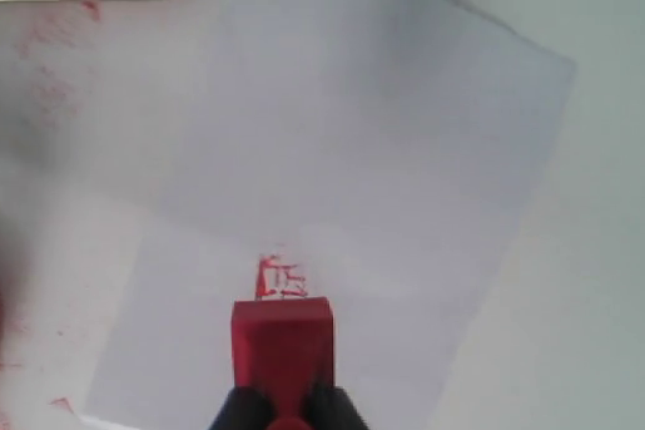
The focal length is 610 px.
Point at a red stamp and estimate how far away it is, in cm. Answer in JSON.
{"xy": [281, 280], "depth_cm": 19.0}
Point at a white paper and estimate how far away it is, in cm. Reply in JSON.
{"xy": [370, 139], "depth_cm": 18.7}
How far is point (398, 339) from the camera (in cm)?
20.0
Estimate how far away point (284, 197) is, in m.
0.186
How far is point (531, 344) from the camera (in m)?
0.207
